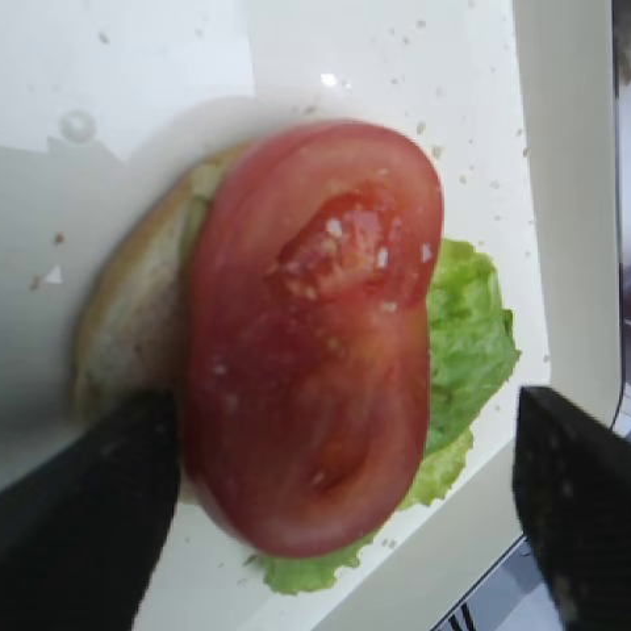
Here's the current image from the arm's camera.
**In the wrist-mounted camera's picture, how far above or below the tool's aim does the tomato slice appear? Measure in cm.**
1.3 up

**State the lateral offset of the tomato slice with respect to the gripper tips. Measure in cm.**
0.6 left

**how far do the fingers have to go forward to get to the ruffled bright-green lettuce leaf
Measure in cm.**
4.9

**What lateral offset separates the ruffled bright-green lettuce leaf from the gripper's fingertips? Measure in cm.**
3.2 right

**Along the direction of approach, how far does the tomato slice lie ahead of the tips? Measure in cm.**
1.6

